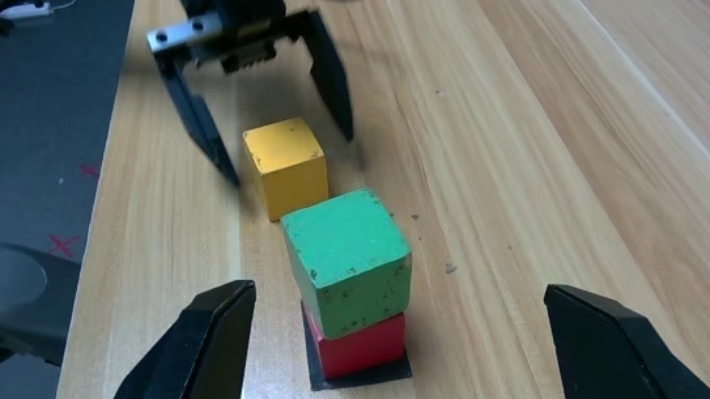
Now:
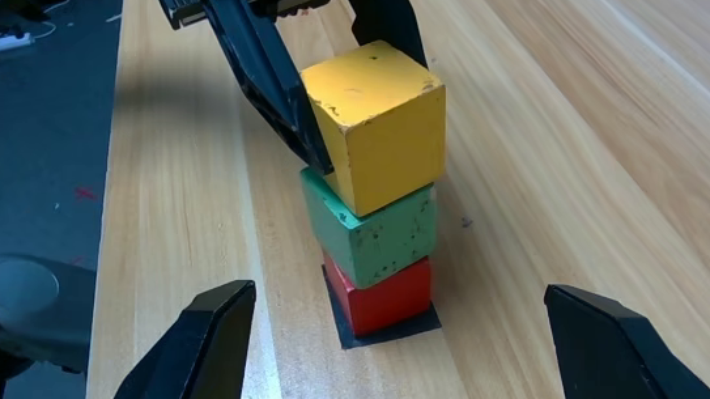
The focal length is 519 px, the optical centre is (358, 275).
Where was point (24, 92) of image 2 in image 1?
[37, 63]
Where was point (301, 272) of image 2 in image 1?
[280, 305]
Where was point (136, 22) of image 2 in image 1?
[146, 21]
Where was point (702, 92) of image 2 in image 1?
[701, 152]
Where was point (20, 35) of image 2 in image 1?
[39, 5]
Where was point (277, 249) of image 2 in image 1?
[259, 278]
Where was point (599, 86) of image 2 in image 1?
[599, 136]
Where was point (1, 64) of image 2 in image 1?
[18, 32]
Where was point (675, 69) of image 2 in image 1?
[677, 125]
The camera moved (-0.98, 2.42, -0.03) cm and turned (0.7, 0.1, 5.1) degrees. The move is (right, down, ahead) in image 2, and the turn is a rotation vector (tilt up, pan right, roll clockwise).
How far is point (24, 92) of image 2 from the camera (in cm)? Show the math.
Same point in image 1: (37, 63)
Lens distortion: small
Corrected for the turn = (37, 63) rotated by (-0.7, -0.1, -5.1) degrees = (20, 99)
Shift in y = 99 - 92 = 7 px, too small to triangulate
Estimated depth ~ 188.0 cm
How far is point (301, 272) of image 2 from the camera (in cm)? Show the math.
Same point in image 1: (280, 305)
Lens distortion: small
Corrected for the turn = (280, 305) rotated by (-0.7, -0.1, -5.1) degrees = (282, 318)
Shift in y = 318 - 272 = 46 px
Pixels from centre = 318 - 275 = 43 px
Depth = (focal length * move down - pixels from centre * move ahead) / shift = (519 * 2.42 - 43 * (-0.03)) / 46 = (1255.98 - (-1.29)) / 46 = 1257.27 / 46 = 27.3 cm
